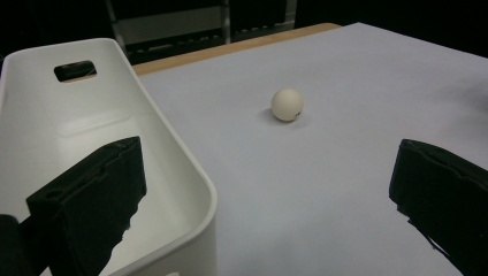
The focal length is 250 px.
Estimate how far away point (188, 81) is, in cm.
40.5
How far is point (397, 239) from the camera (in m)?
0.20
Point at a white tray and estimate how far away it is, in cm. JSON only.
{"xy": [63, 117], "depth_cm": 29.5}
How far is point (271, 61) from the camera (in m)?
0.47
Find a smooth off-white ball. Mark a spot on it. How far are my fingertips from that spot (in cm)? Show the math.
Where the fingertips would meet: at (265, 154), depth ≈ 11.4 cm
Smooth off-white ball: at (287, 100), depth ≈ 29.9 cm
Ahead = object depth - fingertip depth = 29.9 - 11.4 = 18.5 cm
Right of the fingertips ≈ 4.2 cm
Down from the fingertips ≈ -5.2 cm
Straight-line distance = sqrt(ahead^2 + right^2 + down^2) = sqrt(18.5^2 + 4.2^2 + (-5.2)^2) = 19.7 cm
